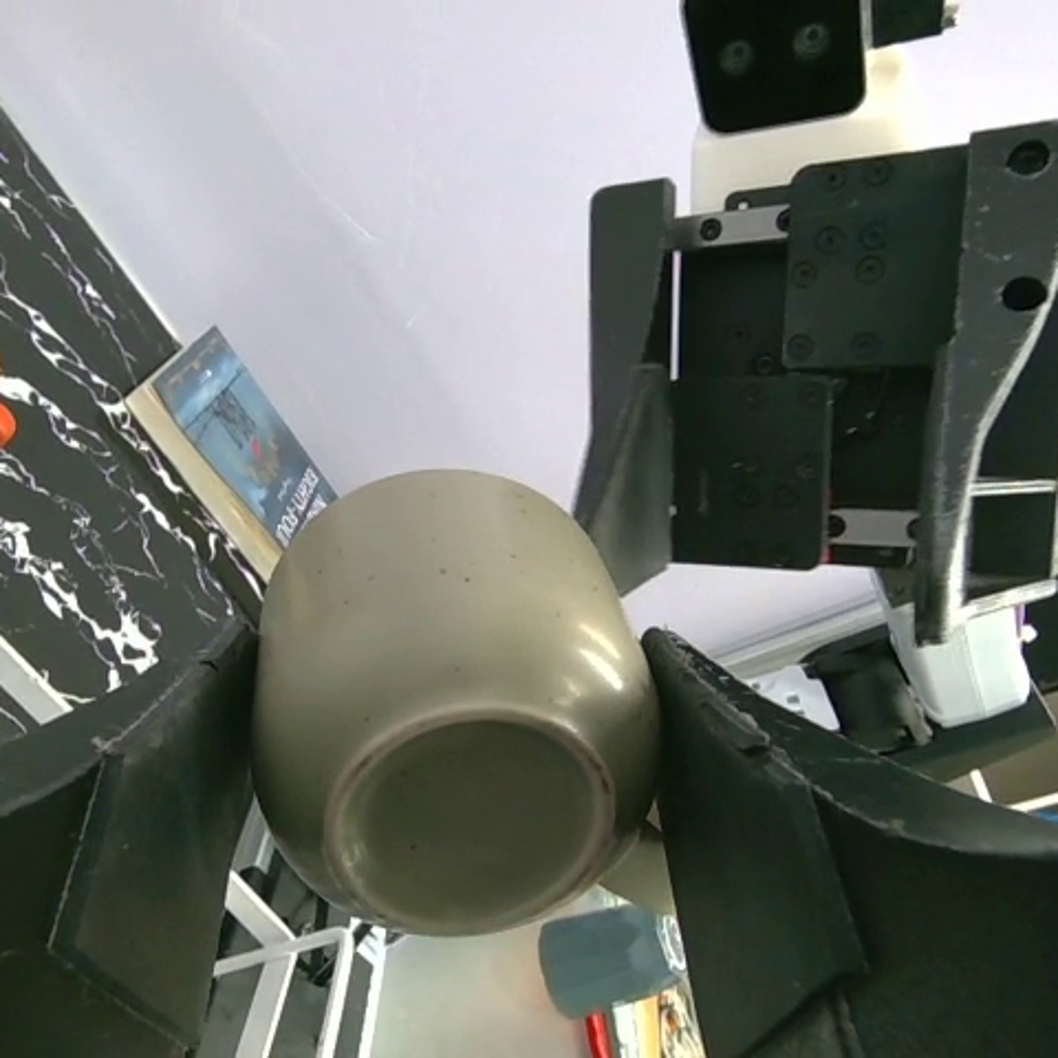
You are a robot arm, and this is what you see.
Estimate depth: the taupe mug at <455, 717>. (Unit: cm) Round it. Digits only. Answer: 10
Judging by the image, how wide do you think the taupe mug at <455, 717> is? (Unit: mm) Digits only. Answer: 54
